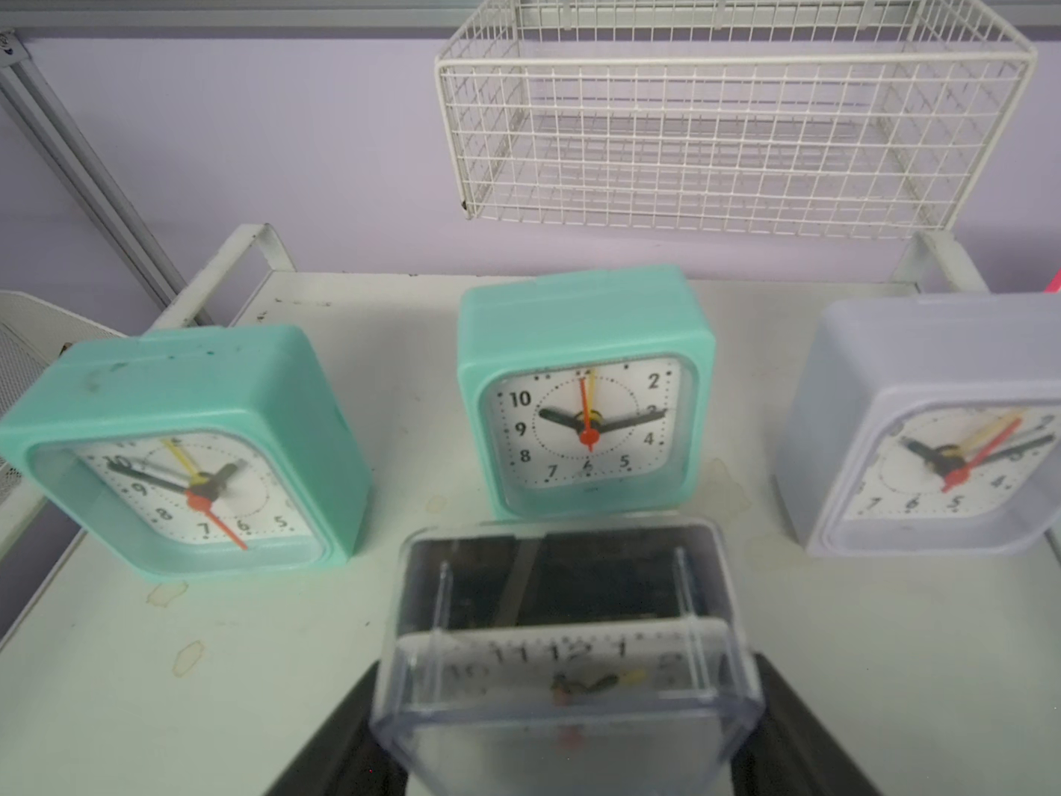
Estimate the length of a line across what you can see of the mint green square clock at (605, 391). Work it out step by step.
Actual size ≈ 5.8 cm
Edges: (464, 402), (710, 383)
Size in the image = √((710 − 464)² + (402 − 383)²) = 247 px
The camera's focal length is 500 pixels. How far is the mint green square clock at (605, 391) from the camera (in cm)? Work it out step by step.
Distance from the camera = focal length × actual size / size in the image = 500 × 5.8 / 247 = 11.7 cm
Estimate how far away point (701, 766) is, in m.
0.078
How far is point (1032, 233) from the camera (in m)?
0.412
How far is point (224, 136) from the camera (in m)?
0.483
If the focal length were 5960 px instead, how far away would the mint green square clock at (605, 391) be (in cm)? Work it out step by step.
Distance from the camera = focal length × actual size / size in the image = 5960 × 5.8 / 247 = 140.0 cm
